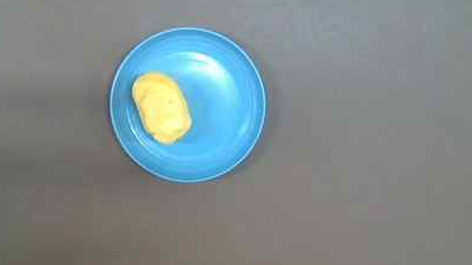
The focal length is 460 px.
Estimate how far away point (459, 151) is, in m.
0.602
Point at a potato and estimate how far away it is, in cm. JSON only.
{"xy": [159, 107], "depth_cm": 55.2}
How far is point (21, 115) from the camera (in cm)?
61.4
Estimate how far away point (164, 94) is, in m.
0.550
